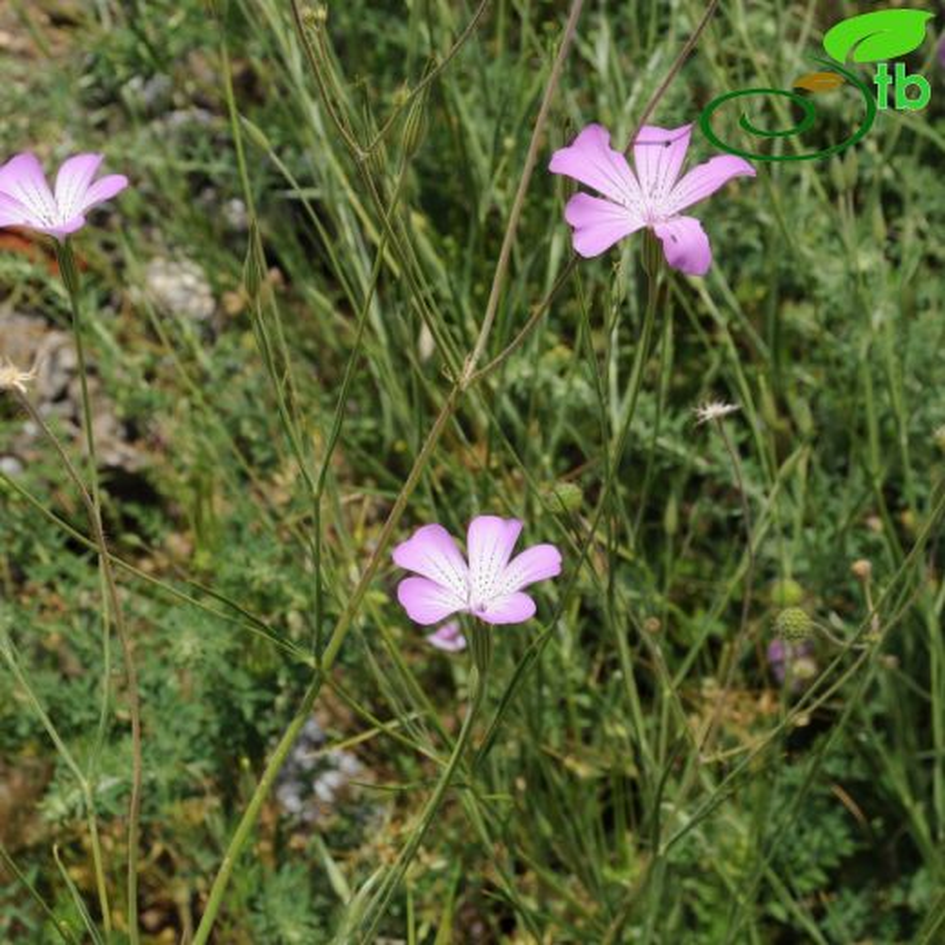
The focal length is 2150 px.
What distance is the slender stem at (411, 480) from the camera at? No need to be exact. 0.39 metres
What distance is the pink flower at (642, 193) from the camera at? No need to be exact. 0.40 metres
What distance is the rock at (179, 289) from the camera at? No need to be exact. 0.69 metres
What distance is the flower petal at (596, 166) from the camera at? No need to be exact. 0.40 metres
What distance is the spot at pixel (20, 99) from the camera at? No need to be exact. 0.69 metres
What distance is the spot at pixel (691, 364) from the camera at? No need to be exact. 0.63 metres
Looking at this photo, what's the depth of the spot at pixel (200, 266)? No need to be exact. 0.68 metres
